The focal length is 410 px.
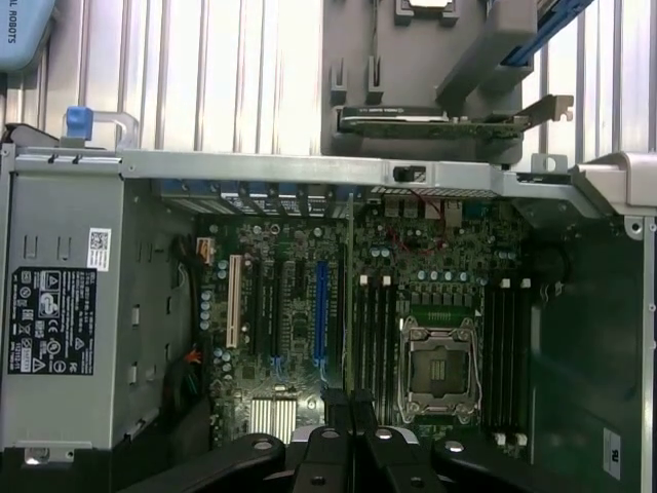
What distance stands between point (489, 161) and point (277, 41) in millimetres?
252

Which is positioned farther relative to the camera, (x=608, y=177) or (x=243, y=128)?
(x=243, y=128)

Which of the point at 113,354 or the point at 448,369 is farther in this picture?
the point at 448,369

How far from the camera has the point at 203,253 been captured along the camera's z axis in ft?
1.184

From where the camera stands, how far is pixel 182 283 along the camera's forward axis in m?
0.347

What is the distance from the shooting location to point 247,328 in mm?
384

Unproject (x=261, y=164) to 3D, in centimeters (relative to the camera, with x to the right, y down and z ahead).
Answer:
(-4.0, -5.2, 24.2)

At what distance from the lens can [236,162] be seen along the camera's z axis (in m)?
0.241

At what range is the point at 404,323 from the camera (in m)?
0.392

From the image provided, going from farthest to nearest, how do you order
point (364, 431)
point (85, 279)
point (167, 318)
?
point (167, 318), point (85, 279), point (364, 431)

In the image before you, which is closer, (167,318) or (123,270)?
(123,270)

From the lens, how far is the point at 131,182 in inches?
9.98

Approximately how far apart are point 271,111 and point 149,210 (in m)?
0.187

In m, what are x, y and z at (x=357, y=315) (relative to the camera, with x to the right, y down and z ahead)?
(0.029, 0.062, 0.390)

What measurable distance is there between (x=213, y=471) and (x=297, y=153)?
35.8 centimetres

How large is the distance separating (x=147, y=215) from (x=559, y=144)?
1.340 feet

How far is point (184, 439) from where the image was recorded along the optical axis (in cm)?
29.5

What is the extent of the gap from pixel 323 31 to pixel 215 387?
37.1cm

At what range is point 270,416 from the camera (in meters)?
0.379

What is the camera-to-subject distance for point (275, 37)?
0.416 meters

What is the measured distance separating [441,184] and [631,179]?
121 millimetres

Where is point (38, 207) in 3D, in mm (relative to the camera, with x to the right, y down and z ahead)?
(-174, -26, 241)

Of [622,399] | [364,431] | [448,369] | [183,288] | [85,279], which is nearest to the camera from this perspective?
[364,431]
